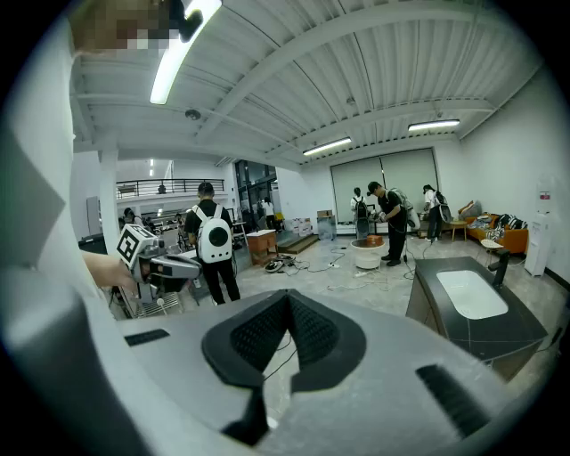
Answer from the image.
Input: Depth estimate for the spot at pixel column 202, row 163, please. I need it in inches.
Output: ~302.1 in
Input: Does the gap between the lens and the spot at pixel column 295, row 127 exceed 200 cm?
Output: Yep
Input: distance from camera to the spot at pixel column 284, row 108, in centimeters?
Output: ~184.2 cm
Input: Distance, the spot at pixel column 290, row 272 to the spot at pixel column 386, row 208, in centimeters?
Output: ~210.2 cm
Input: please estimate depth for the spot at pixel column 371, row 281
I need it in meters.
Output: ~1.748 m
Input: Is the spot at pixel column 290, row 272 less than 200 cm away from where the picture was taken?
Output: Nope
